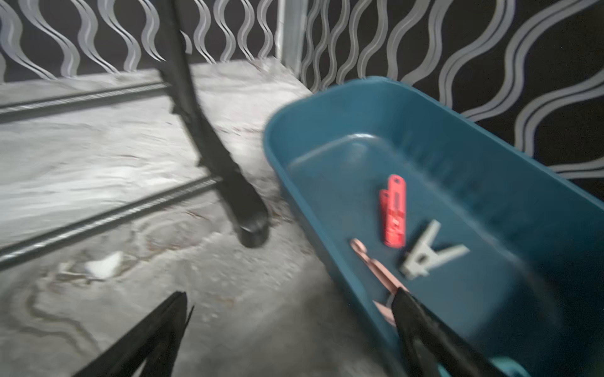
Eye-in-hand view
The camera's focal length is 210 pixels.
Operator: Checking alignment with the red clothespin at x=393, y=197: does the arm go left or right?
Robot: right
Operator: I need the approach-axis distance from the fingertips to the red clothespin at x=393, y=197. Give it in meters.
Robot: 0.103m
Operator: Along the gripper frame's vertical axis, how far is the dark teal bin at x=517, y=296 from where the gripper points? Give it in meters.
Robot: down by 0.058m
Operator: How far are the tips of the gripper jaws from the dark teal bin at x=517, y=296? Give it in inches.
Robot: 7.4in
